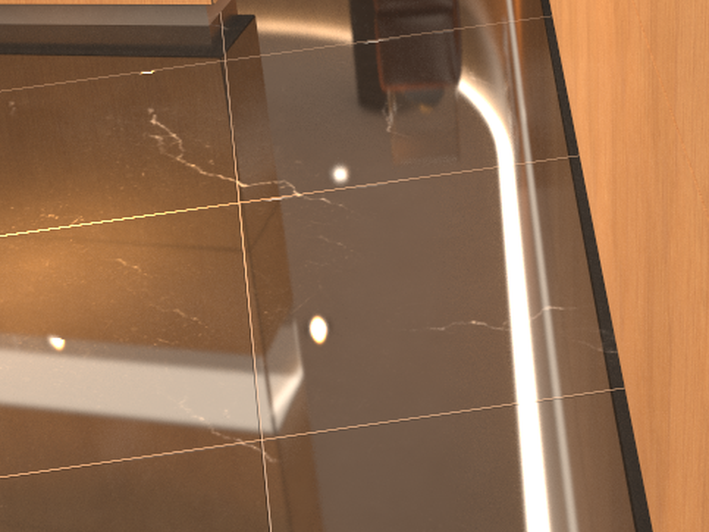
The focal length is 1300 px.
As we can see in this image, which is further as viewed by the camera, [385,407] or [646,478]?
[385,407]

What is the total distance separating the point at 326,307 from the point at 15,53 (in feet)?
6.91

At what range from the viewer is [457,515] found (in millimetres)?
2484

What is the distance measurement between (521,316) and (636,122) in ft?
3.03

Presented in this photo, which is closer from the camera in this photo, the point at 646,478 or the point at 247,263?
the point at 646,478

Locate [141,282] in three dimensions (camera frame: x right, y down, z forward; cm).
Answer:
(-53, 4, 325)

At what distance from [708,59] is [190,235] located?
2.14 meters

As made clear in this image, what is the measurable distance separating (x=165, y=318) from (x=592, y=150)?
3.53 ft

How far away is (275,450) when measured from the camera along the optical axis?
8.79 ft

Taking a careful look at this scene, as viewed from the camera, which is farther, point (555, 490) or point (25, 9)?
point (25, 9)

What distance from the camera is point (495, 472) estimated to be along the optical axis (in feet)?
8.44

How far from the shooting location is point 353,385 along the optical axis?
283 centimetres

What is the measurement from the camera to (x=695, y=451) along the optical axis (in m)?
1.74

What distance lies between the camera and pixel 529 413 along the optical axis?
2.71 meters

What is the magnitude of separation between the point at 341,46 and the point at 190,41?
57cm

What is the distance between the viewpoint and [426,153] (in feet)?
12.1

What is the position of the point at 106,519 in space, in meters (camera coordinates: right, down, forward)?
(-0.48, 0.49, 2.55)

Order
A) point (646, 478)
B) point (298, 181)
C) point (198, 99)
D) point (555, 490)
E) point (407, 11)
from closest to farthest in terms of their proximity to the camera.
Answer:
point (646, 478)
point (555, 490)
point (298, 181)
point (198, 99)
point (407, 11)

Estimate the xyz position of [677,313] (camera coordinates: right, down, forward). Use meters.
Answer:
(0.44, 0.06, 1.82)

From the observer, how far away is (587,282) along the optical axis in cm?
309

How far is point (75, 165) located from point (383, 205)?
3.23 ft

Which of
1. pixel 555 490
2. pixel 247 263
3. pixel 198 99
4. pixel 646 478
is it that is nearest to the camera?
pixel 646 478

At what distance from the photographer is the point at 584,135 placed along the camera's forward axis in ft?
10.5
